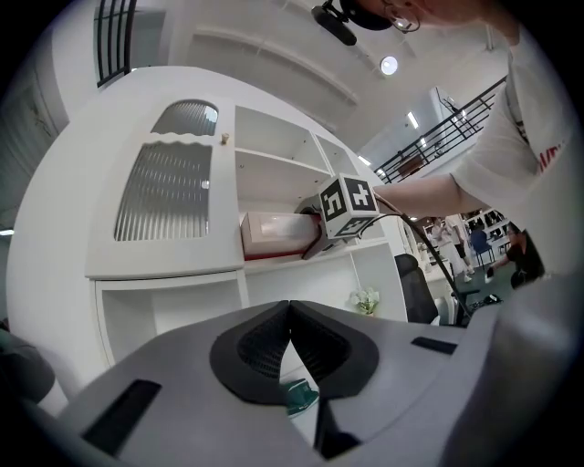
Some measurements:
(1) From this vantage point, how far off is the spot at (x=378, y=151), in centimetres? Roughly is fine.
Solution: about 431 cm
(2) The spot at (x=207, y=135) or the box seen at (x=274, y=233): which one is farther away from the camera?
Solution: the spot at (x=207, y=135)
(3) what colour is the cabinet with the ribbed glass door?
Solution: the cabinet is white.
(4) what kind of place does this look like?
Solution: it looks like a big indoor workspace with high ceilings and railings.
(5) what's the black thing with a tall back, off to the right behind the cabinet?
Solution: an office chair
(6) I want to know how far the spot at (x=282, y=196) is from the camera. Report lengths in centimetres. Roughly is fine.
Solution: about 60 cm
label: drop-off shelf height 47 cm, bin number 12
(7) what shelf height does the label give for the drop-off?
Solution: the label gives a shelf height of 47 cm.
(8) Let me check the distance from the spot at (x=401, y=270) to the spot at (x=378, y=151). Report lengths in centimetres. Roughly is fine.
Solution: about 545 cm
